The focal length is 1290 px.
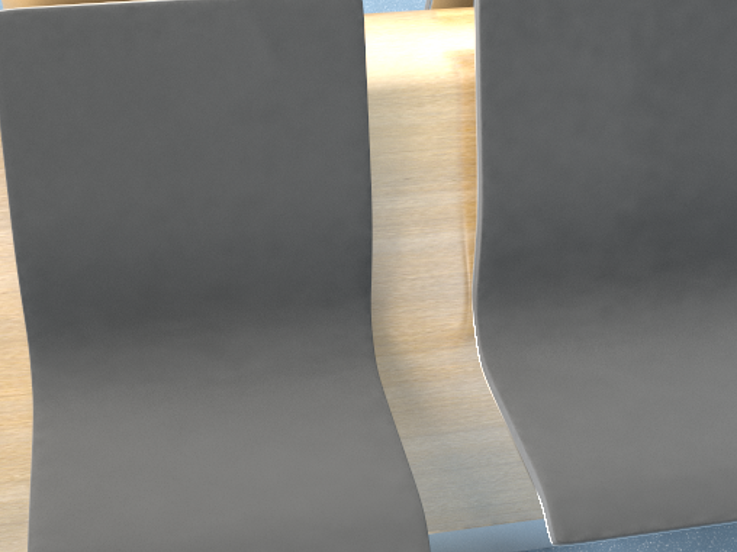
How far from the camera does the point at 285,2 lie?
170 centimetres

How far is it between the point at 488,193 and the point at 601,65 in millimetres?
241

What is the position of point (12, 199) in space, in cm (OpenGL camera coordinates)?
(-47, 10, -171)

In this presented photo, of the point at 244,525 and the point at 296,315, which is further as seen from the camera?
the point at 296,315

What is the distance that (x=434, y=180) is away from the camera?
6.20ft

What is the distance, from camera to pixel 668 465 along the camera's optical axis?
173 cm

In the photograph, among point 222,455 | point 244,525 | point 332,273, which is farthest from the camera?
point 332,273

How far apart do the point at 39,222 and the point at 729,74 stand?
3.27 feet

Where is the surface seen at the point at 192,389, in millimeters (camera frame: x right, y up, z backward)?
(-251, -161, -1844)

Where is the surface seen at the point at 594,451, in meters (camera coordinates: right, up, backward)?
(0.30, -0.24, -1.75)

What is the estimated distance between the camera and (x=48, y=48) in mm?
1659

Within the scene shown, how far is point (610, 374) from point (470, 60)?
50 cm

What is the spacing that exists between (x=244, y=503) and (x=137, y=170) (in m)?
0.46

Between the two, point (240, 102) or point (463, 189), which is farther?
point (463, 189)

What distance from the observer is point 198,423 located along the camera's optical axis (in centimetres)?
179

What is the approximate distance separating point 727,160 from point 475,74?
0.40 metres

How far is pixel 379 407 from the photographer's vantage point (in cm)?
182

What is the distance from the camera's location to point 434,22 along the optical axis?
6.16 feet

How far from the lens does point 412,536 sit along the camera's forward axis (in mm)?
1637

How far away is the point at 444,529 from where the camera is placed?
2086mm

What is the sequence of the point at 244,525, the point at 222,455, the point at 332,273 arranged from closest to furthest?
the point at 244,525, the point at 222,455, the point at 332,273

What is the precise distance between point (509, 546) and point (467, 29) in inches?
33.2
